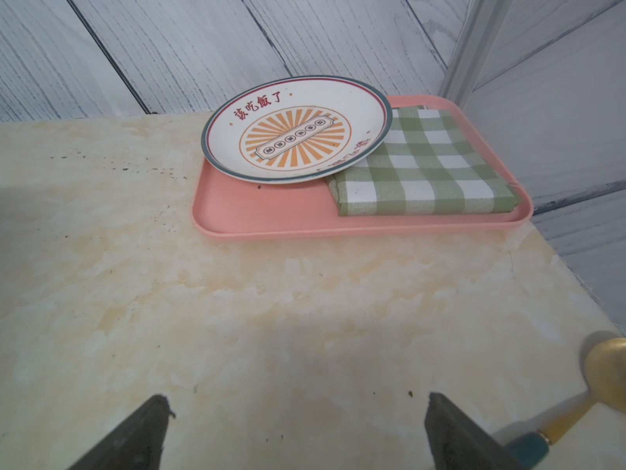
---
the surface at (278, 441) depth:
13.9 cm
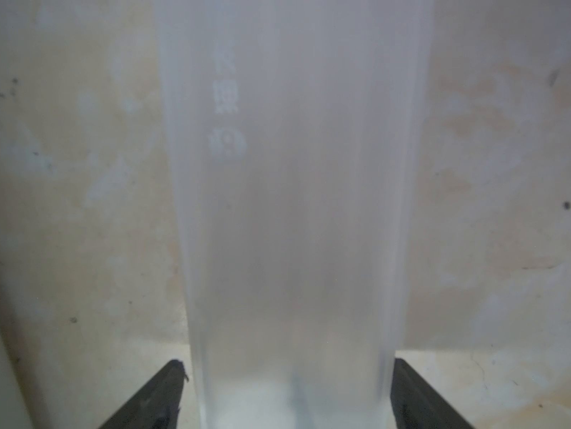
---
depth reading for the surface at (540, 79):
8.2 cm
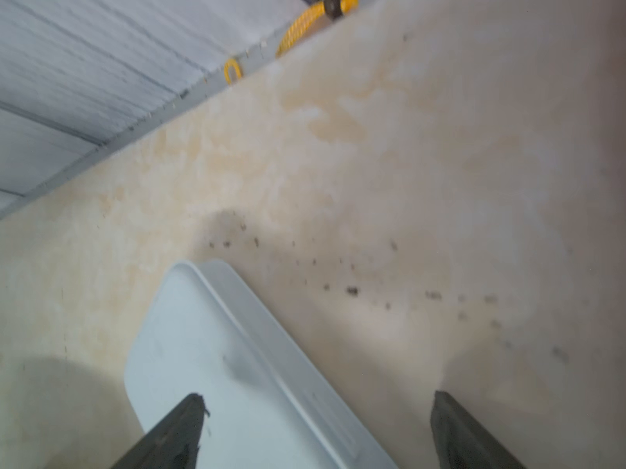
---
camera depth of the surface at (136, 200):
20.7 cm
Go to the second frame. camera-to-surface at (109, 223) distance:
9.6 cm
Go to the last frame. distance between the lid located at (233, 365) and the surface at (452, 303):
8.9 cm
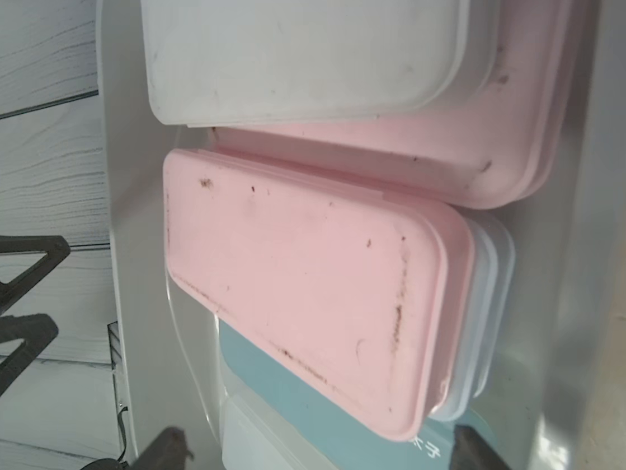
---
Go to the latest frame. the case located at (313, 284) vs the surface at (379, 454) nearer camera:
the case located at (313, 284)
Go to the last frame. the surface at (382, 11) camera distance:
11.7 cm
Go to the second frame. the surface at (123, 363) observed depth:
10.8 cm
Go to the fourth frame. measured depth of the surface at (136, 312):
34.9 cm
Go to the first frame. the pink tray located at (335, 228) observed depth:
22.0 cm
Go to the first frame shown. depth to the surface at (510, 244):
23.3 cm
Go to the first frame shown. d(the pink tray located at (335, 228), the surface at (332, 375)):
10.4 cm
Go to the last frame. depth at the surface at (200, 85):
19.7 cm
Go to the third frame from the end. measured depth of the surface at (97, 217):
9.6 cm
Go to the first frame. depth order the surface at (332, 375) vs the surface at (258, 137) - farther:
the surface at (258, 137)
